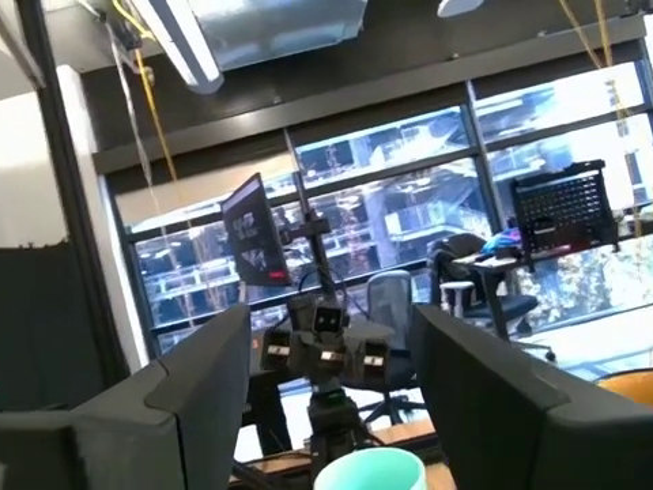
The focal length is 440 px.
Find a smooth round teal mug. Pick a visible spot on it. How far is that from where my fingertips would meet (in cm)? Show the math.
Where the fingertips would meet: pixel (336, 321), depth ≈ 10.9 cm
Smooth round teal mug: pixel (374, 468), depth ≈ 37.5 cm
Forward = object depth - fingertip depth = 37.5 - 10.9 = 26.6 cm
Right of the fingertips ≈ 5.9 cm
Down from the fingertips ≈ 17.2 cm
Total distance = √(forward² + right² + down²) = √(26.6² + 5.9² + 17.2²) = 32.2 cm
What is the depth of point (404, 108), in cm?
360.8
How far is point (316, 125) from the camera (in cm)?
363.8
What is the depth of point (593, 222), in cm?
222.7
